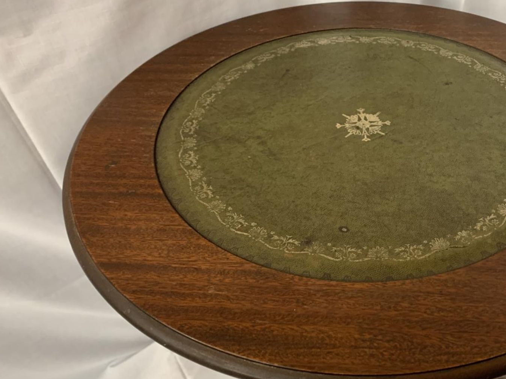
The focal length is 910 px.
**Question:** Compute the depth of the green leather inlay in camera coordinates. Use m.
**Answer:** Maybe 0.766 m.

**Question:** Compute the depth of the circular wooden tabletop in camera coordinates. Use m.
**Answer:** Maybe 0.683 m.

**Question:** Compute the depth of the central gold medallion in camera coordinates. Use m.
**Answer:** Maybe 0.812 m.

